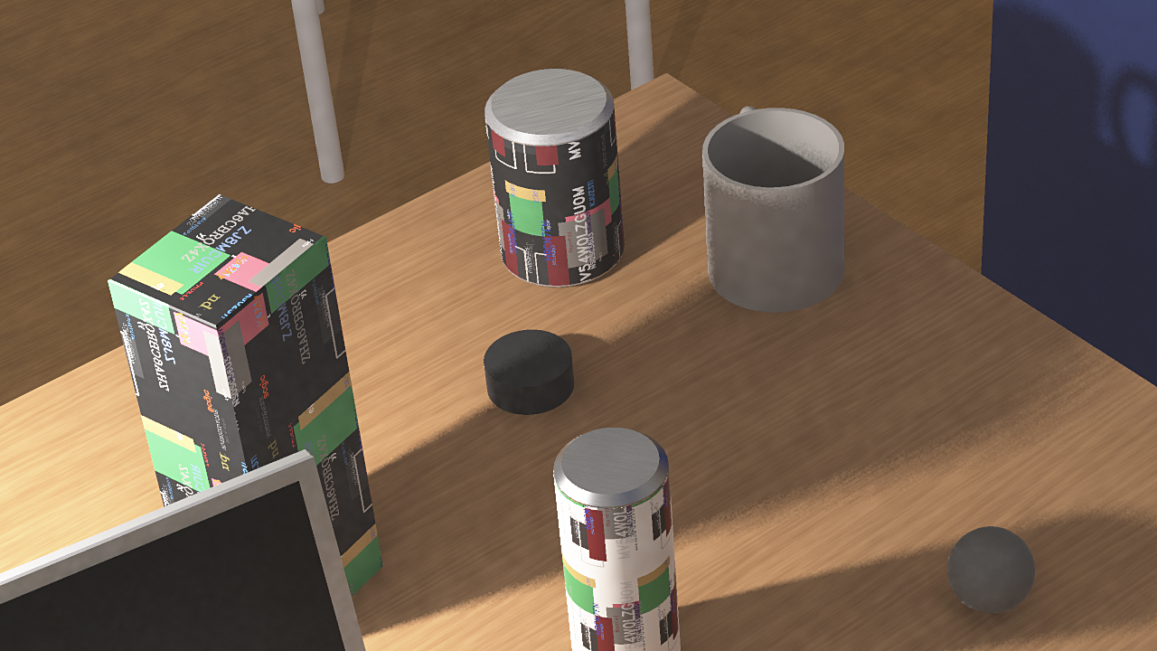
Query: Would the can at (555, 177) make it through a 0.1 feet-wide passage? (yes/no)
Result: No.
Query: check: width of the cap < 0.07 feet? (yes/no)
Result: No.
